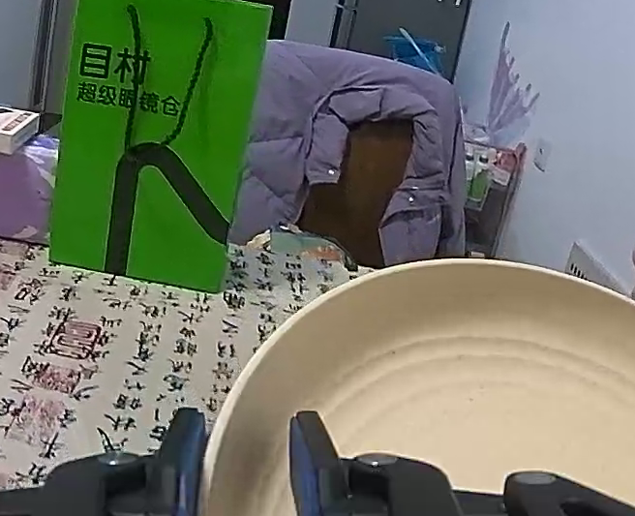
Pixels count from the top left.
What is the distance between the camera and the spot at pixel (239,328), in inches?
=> 25.3 in
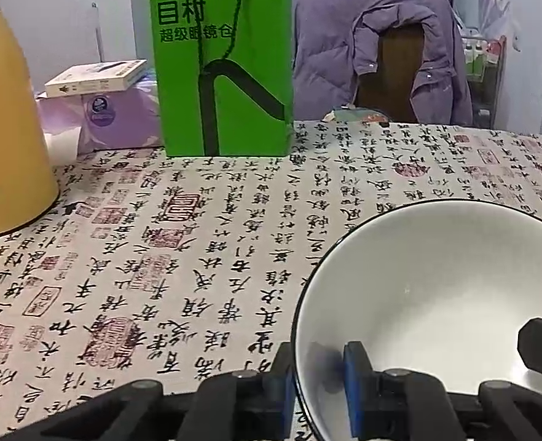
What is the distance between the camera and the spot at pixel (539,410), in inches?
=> 2.8 in
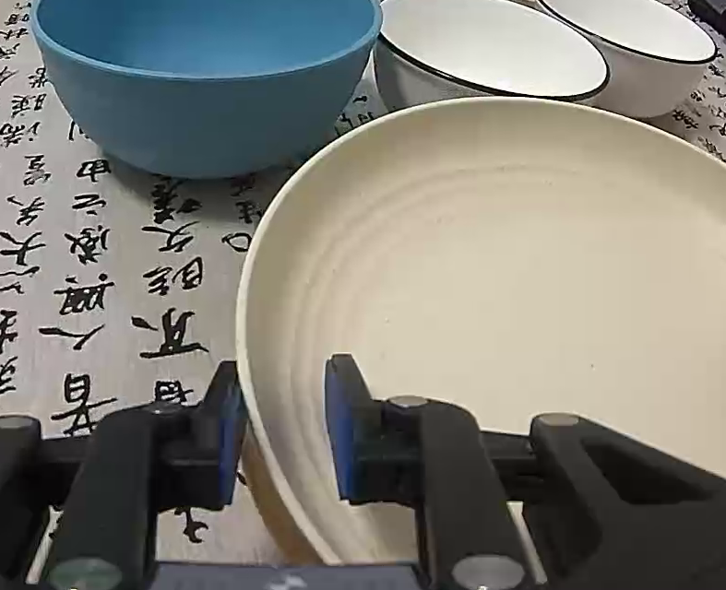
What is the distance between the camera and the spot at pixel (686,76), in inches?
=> 13.3 in
